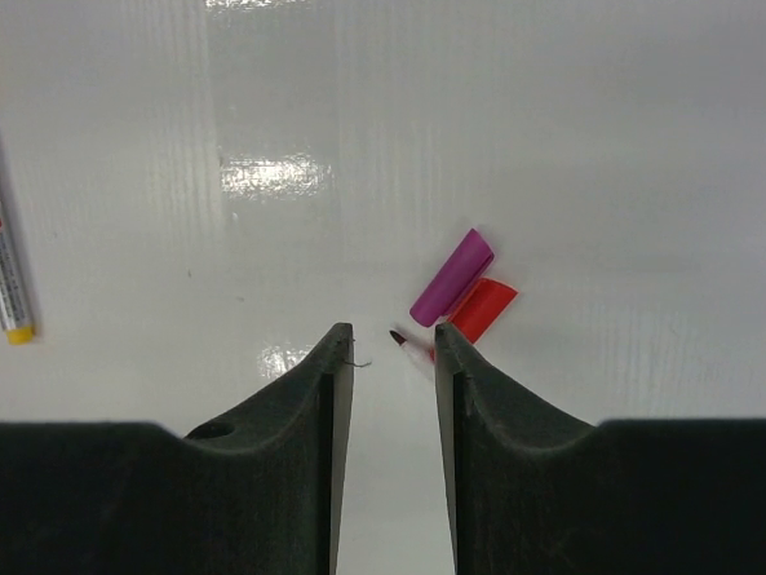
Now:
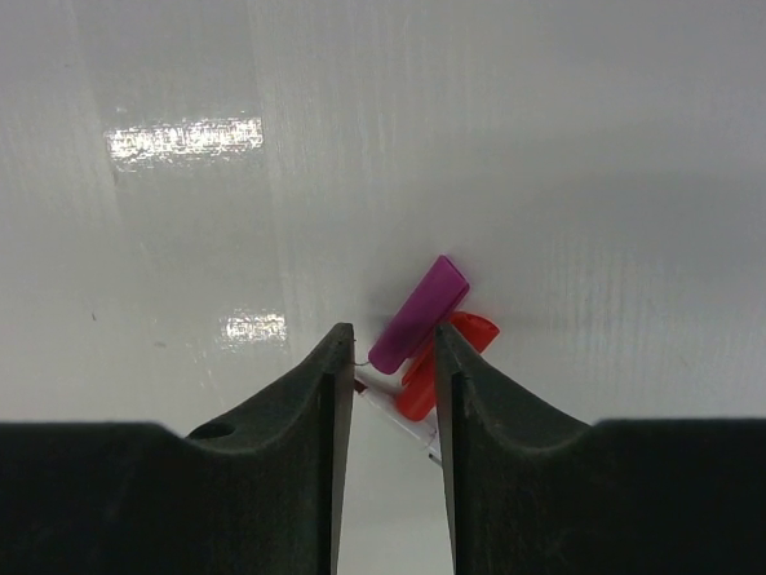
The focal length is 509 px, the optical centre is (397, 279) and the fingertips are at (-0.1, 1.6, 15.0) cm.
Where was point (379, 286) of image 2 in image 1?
[421, 254]
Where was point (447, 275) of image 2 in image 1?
[476, 246]
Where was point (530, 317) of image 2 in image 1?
[544, 282]
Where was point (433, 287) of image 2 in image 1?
[464, 255]
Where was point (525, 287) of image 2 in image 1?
[540, 258]
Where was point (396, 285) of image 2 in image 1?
[435, 253]
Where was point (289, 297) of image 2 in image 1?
[349, 265]
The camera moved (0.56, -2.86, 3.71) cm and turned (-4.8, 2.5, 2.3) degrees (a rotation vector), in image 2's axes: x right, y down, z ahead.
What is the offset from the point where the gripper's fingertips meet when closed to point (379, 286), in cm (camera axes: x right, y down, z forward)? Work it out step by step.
In image 1: (421, 254)
Lens distortion: small
Corrected for the turn = (421, 254) rotated by (4.8, -2.5, -2.3) degrees = (397, 211)
Disparity in y = 211 - 286 = -75 px
Pixels from centre = 211 - 279 = -68 px
Depth = (focal length · move down - pixels from centre · move ahead) / disparity = (509 · (-2.86) - (-68) · 3.71) / (-75) = (-1455.74 - (-252.28)) / (-75) = -1203.46 / (-75) = 16.0 cm
Right of the camera = (x - centre x) · depth / focal length = (379 - 397) · 16.0 / 509 = -0.6 cm
Down from the camera = (y - centre y) · depth / focal length = (286 - 279) · 16.0 / 509 = 0.2 cm
Offset = (right, down, depth) - fingertips = (-0.6, 0.2, 16.0) - (-0.1, 1.6, 15.0) = (-0.5, -1.4, 1.0) cm
Between the fingers? no
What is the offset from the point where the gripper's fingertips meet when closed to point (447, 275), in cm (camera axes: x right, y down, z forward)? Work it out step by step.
In image 1: (476, 246)
Lens distortion: small
Corrected for the turn = (476, 246) rotated by (4.8, -2.5, -2.3) degrees = (452, 200)
Disparity in y = 200 - 275 = -75 px
Pixels from centre = 200 - 279 = -79 px
Depth = (focal length · move down - pixels from centre · move ahead) / disparity = (509 · (-2.86) - (-79) · 3.71) / (-75) = (-1455.74 - (-293.09)) / (-75) = -1162.65 / (-75) = 15.5 cm
Right of the camera = (x - centre x) · depth / focal length = (447 - 397) · 15.5 / 509 = 1.5 cm
Down from the camera = (y - centre y) · depth / focal length = (275 - 279) · 15.5 / 509 = -0.1 cm
Offset = (right, down, depth) - fingertips = (1.5, -0.1, 15.5) - (-0.1, 1.6, 15.0) = (1.6, -1.7, 0.5) cm
Between the fingers? no
